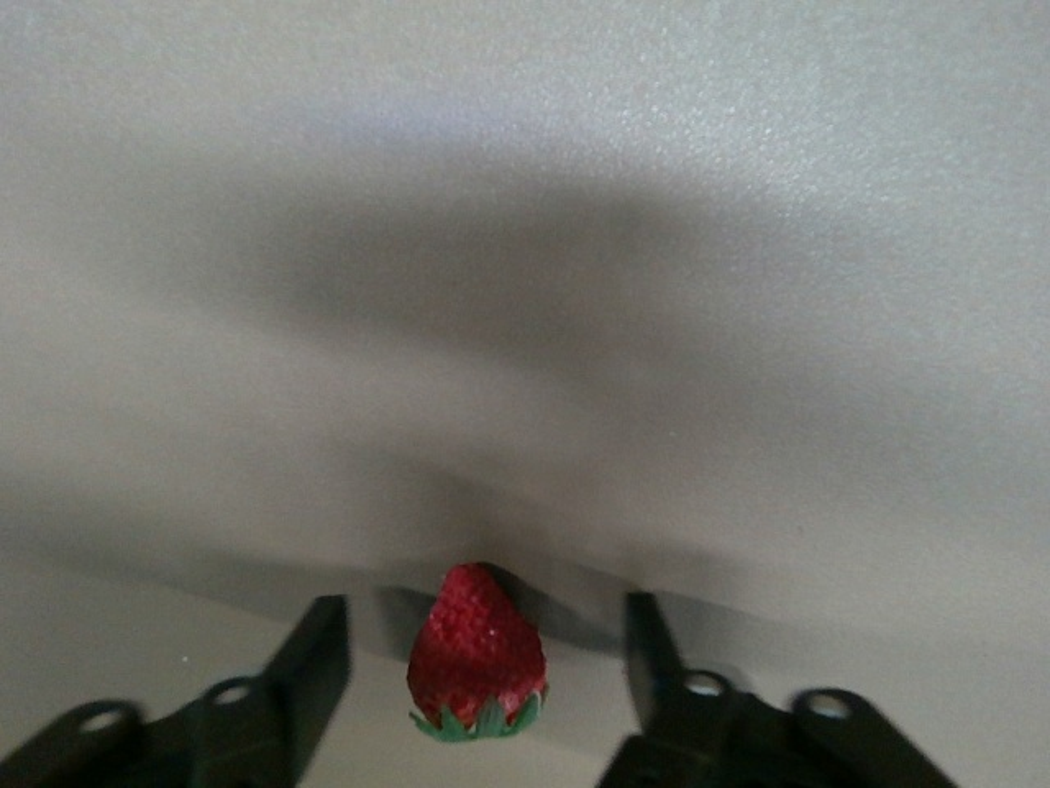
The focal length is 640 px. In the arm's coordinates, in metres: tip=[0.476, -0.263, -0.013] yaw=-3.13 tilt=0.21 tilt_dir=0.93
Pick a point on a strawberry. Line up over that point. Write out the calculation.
Strawberry: pixel (476, 664)
Where the gripper would land: (487, 627)
Offset right in the image ≈ 0.002 m
Offset up in the image ≈ 0.008 m, ignoring height (the point only appears below the landing spot because of the viewpoint)
Image right, in the arm's axes = (cos(yaw), sin(yaw)) = (cos(-3.13), sin(-3.13)) = (-1.000, -0.012)
Image up, in the arm's axes = (-sin(yaw), cos(yaw)) = (0.012, -1.000)
Move = offset right × image right + offset up × image up = 0.002 × (-1.000, -0.012) + 0.008 × (0.012, -1.000) = (-0.002, -0.008) m
Goal = tip + move = (0.476, -0.263) + (-0.002, -0.008) = (0.474, -0.271) m
Length of the move = √((-0.002)² + (-0.008)²) = 0.008 m
Lined up before the move (within 0.02 m)? 0.008 < 0.02, so yes
